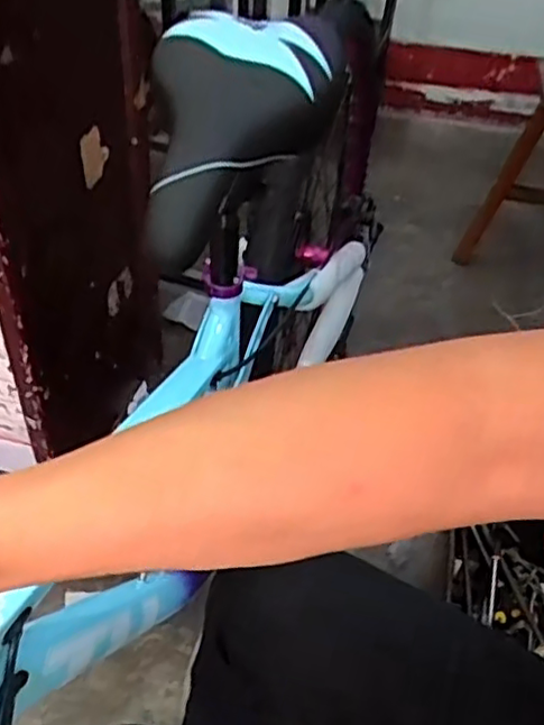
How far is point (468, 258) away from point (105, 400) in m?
1.027

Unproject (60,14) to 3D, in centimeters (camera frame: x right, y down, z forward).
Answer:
(-23.4, -36.2, 87.0)

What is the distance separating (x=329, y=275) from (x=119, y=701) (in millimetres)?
632

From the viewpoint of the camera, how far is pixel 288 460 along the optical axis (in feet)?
0.946

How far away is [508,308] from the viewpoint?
1.848 m

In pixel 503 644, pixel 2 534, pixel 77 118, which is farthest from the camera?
pixel 77 118

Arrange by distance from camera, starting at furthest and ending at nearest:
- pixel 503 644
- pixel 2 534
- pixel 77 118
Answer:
pixel 77 118 > pixel 503 644 > pixel 2 534

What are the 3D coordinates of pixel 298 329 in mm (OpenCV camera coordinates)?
(44, -43, 1249)

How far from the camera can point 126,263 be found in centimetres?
123.4

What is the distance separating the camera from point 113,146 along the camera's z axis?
112.1 cm

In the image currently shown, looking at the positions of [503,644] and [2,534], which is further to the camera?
[503,644]

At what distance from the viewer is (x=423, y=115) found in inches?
107.86

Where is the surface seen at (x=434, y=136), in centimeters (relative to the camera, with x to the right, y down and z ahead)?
(56.0, -74.1, 275.4)

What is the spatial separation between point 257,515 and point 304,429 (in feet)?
0.134

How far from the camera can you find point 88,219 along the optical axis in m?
1.105

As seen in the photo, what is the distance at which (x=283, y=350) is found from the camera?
130.3cm

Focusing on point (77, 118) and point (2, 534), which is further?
point (77, 118)

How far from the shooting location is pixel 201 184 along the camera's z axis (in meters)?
0.614

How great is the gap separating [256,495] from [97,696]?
2.504 feet

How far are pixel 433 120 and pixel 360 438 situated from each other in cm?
267.2

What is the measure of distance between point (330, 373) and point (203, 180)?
13.46 inches

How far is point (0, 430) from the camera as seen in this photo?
112.9cm
